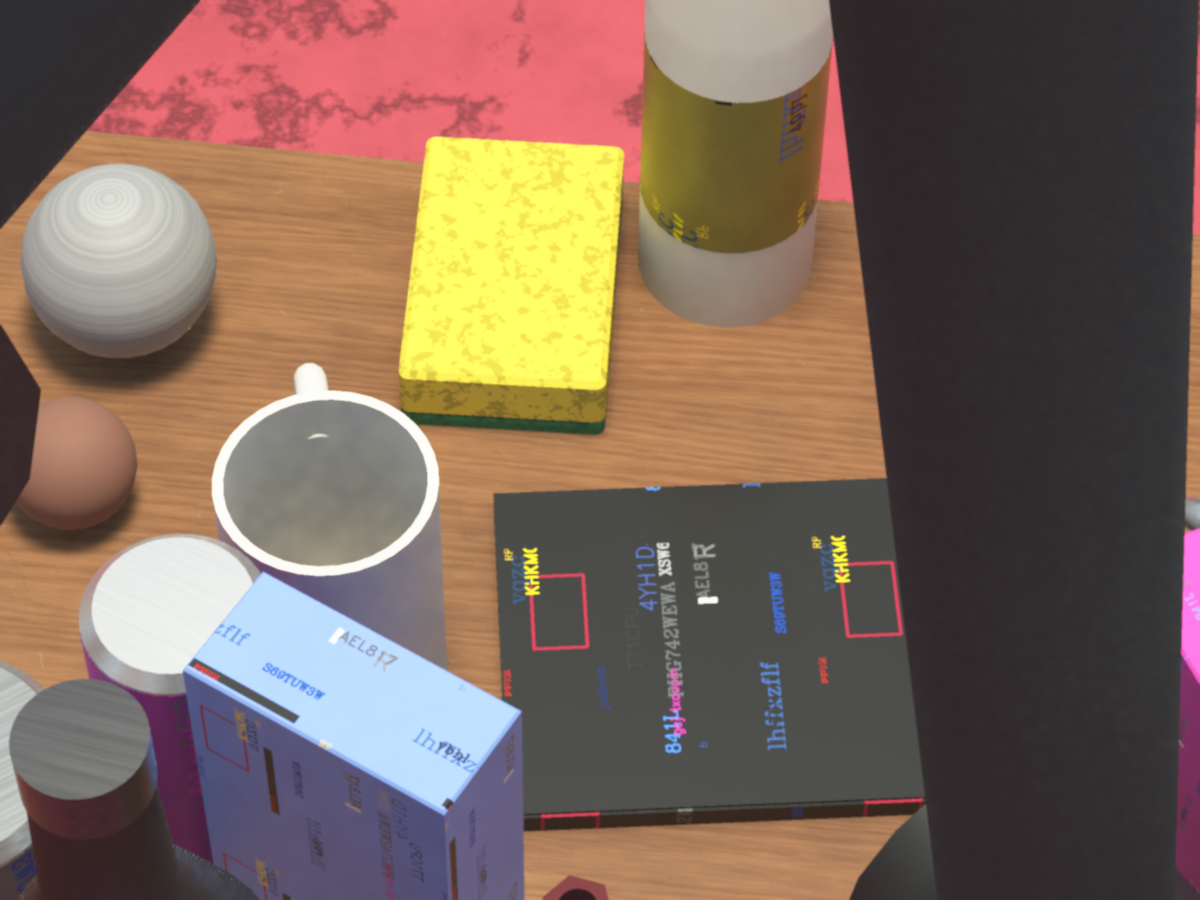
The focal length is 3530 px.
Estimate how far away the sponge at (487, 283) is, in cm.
118.2
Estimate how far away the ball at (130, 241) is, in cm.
115.2
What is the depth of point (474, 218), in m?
1.191
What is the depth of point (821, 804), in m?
1.082
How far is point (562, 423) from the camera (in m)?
1.169
